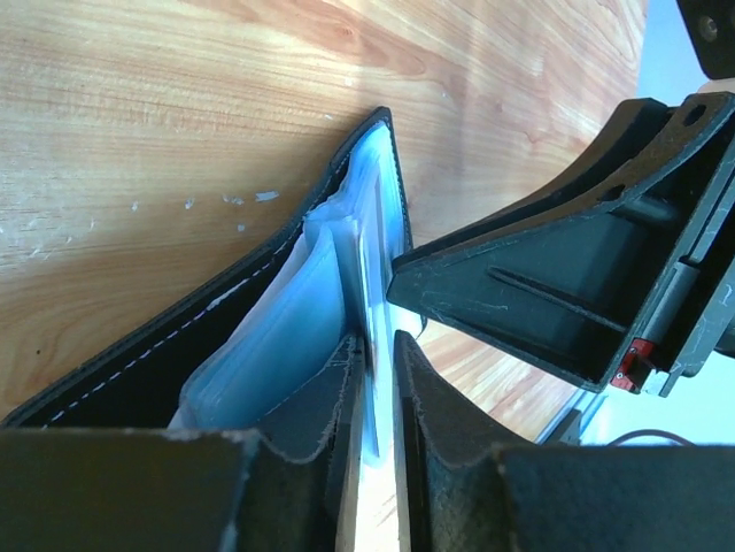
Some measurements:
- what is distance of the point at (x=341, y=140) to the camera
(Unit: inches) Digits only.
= 6.9
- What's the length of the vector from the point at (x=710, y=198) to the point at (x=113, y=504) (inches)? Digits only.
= 6.7
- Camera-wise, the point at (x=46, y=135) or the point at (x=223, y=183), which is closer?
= point at (x=46, y=135)
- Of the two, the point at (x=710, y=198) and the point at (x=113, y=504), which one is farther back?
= point at (x=710, y=198)
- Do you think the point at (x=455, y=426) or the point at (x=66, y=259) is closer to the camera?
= point at (x=455, y=426)
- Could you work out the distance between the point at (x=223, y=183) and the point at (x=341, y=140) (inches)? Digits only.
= 2.1
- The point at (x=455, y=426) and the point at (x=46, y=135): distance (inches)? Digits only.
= 3.9
